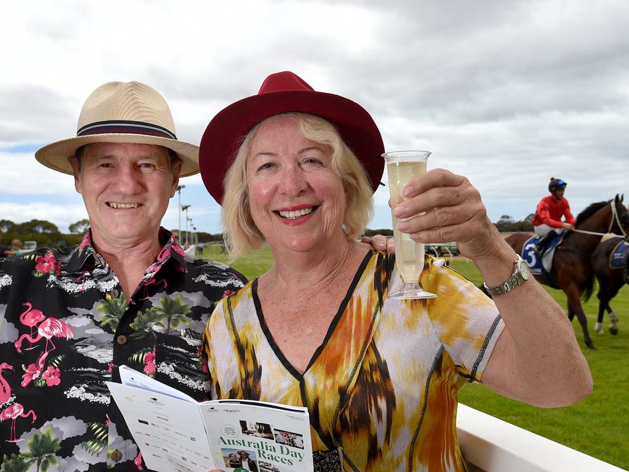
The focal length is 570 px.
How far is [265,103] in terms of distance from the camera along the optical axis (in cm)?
218

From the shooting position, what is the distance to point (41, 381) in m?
2.26

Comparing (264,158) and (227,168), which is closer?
(264,158)

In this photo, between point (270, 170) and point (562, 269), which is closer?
point (270, 170)

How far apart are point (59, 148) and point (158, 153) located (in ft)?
1.55

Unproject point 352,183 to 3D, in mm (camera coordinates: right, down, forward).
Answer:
(157, -214, 2332)

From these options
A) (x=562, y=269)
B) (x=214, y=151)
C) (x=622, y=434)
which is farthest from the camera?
(x=562, y=269)

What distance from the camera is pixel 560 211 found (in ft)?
39.6

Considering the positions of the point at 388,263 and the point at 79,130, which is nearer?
the point at 388,263

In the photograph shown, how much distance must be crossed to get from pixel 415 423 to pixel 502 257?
72cm

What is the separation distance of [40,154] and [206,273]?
107 centimetres

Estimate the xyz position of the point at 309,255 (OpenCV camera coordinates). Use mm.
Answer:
(-19, 77, 2184)

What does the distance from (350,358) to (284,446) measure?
0.40 meters

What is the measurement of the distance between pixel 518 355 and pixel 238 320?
110 centimetres

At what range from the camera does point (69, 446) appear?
7.17 feet

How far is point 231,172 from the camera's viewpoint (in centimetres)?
243

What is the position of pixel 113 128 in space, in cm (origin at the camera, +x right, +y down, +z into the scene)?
(-92, -49, 261)

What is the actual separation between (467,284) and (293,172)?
29.1 inches

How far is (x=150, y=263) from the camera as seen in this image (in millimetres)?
2681

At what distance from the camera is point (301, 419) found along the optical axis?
1.59 meters

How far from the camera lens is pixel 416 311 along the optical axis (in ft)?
6.38

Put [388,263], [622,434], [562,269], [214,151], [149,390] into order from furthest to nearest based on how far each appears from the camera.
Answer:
[562,269], [622,434], [214,151], [388,263], [149,390]

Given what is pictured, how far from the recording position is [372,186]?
2528mm
